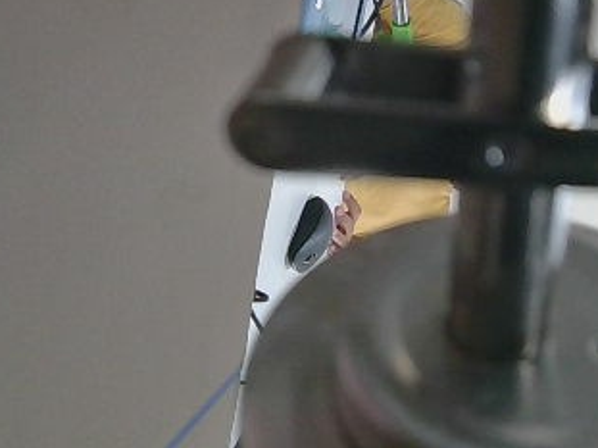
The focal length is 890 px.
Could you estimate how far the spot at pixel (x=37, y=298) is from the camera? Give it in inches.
15.6 inches
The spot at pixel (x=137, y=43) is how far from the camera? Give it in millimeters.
415 millimeters
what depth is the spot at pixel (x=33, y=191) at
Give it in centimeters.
36.9 centimeters
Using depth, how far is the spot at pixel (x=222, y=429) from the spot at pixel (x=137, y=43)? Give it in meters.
0.402 meters
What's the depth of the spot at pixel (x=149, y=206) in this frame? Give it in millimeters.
477 millimeters
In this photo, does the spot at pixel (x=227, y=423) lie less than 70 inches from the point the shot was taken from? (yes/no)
Yes
